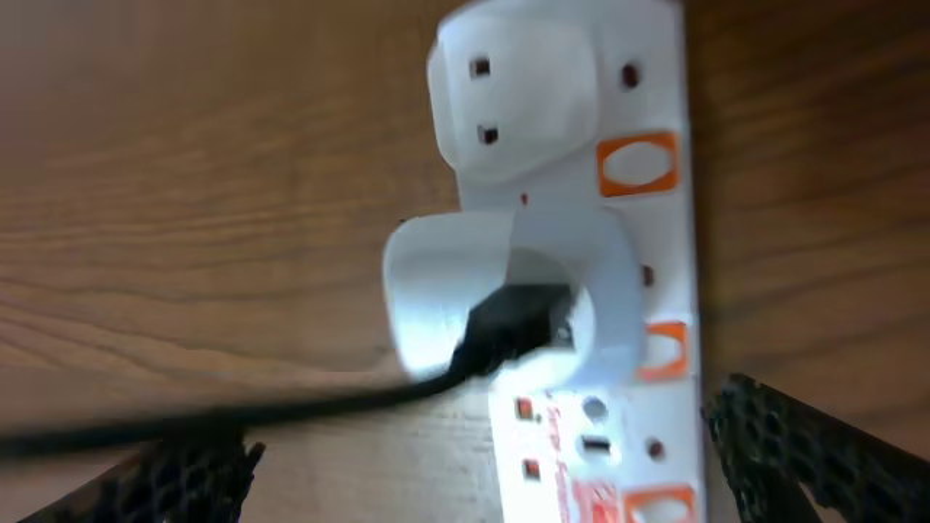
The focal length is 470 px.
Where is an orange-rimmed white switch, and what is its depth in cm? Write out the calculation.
Location: (637, 159)
Opposite edges: (598, 169), (676, 160)
Apparent size = √((676 - 598)² + (169 - 160)²) = 79 px
Actual size ≈ 2.1 cm
Distance from the camera = focal length × actual size / apparent size = 470 × 2.1 / 79 = 12.5 cm
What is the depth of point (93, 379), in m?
0.291
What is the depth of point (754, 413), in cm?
8.1
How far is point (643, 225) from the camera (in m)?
0.132
